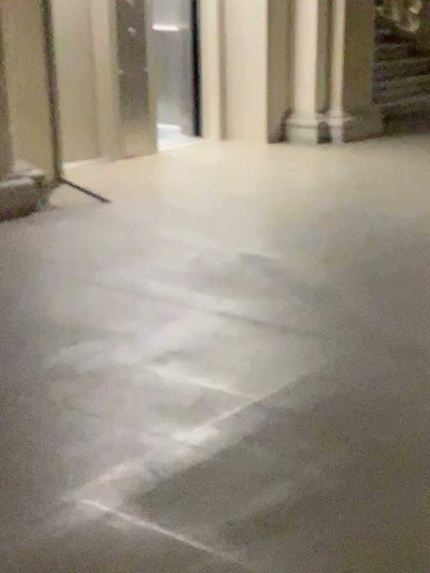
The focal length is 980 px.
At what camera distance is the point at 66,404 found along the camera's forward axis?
311 centimetres

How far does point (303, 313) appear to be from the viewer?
395 cm

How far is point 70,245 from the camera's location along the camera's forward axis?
16.6 feet

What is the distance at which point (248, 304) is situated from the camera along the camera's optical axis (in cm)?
408

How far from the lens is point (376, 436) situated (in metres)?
2.85

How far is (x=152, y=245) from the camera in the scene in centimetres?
502

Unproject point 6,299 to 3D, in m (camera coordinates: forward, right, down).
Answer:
(4.19, -0.87, 0.06)

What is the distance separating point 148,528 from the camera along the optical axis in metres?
2.39

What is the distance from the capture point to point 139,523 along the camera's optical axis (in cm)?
242

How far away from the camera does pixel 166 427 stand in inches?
116
